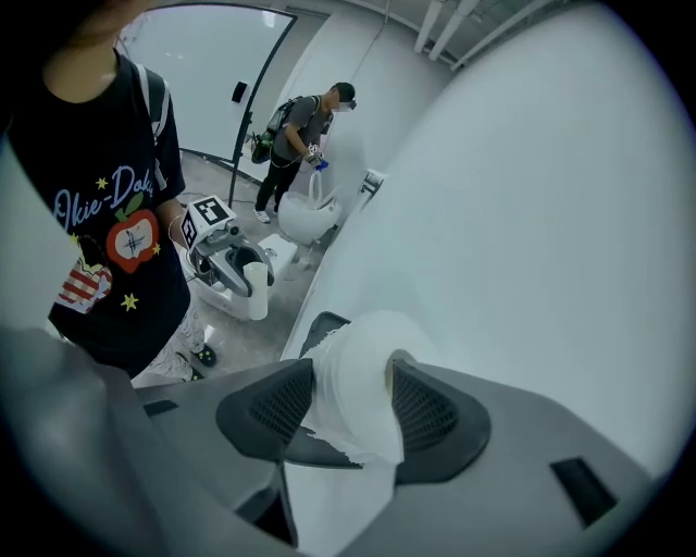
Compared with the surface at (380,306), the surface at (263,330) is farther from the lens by 0.876 meters.
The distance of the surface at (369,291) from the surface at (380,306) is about 0.075 meters.
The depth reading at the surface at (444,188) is 0.271 meters.
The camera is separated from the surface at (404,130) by 1.310 meters.
